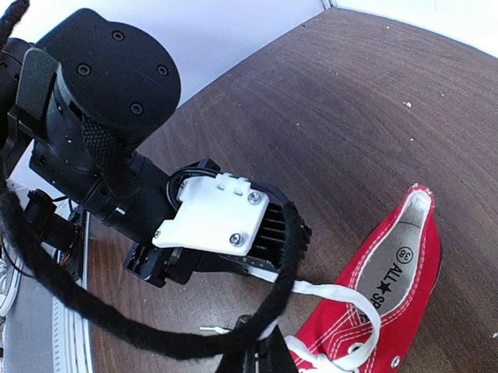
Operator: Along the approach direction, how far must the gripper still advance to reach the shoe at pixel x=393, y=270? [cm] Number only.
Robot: 6.6
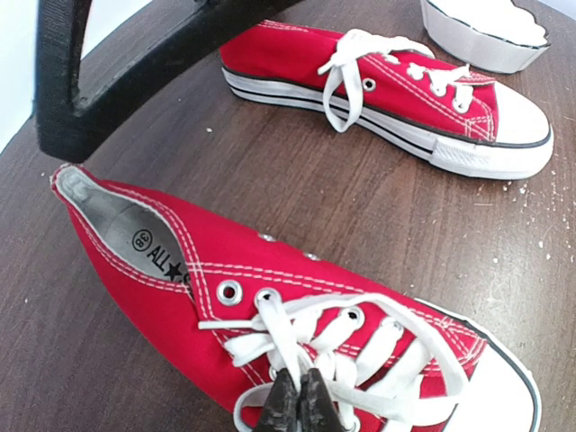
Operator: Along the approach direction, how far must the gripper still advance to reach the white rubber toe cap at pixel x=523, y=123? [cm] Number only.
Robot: 9.1
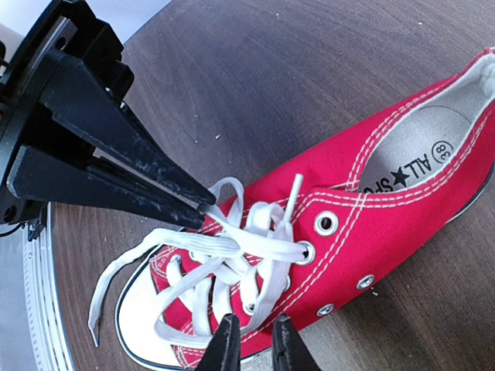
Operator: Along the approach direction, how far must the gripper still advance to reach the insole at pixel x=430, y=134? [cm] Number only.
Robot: 5.5
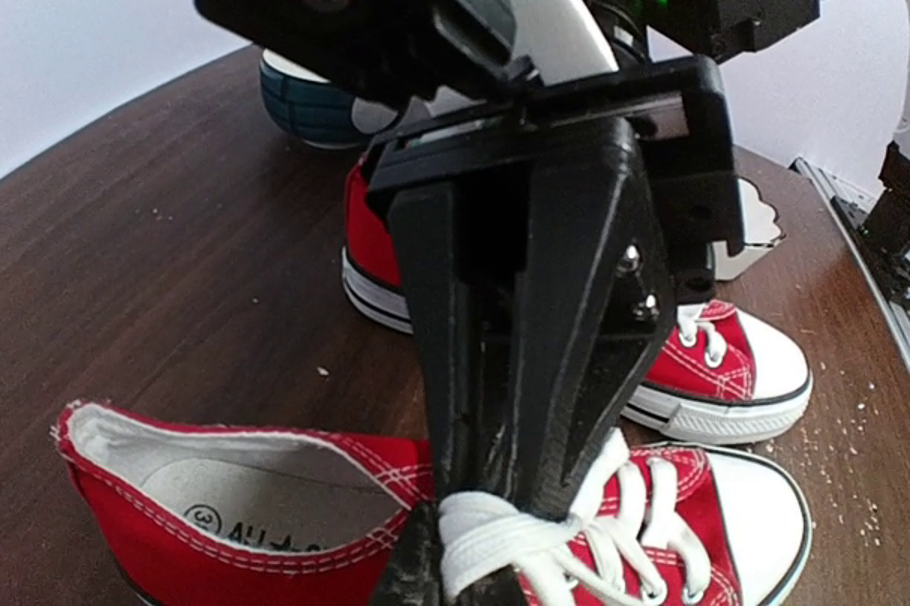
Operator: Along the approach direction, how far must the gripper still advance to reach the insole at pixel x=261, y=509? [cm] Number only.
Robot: 3.2
